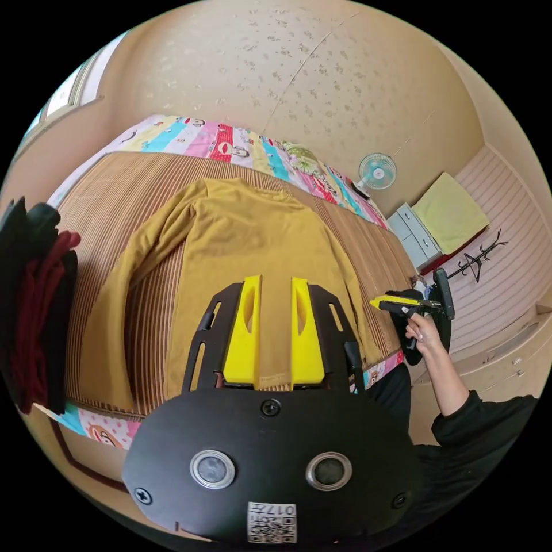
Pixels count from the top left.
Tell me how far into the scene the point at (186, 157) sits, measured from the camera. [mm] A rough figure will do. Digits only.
498
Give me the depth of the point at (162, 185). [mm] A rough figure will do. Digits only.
381
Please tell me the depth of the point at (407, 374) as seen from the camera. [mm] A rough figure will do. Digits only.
492
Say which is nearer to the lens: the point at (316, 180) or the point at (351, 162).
point at (316, 180)
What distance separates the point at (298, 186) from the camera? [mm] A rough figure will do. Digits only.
785
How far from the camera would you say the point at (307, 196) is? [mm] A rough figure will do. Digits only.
774
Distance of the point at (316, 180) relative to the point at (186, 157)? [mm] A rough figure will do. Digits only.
849
